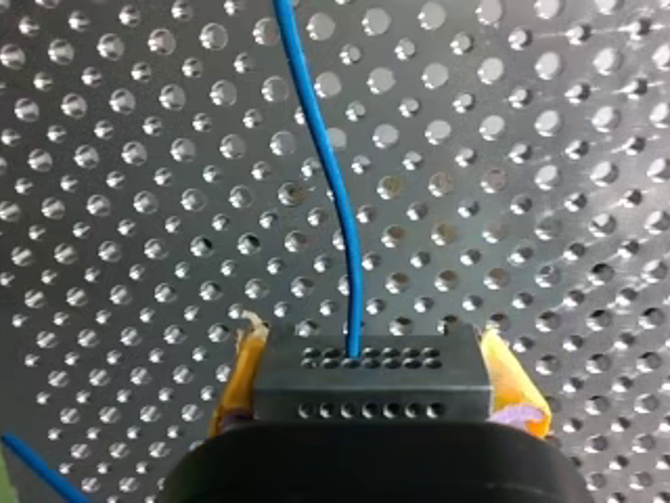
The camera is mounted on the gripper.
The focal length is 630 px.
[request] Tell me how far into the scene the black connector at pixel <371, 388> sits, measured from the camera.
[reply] 0.11 m
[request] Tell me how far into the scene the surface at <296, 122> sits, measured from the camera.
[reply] 0.24 m
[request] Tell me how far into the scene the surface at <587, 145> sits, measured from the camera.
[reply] 0.23 m
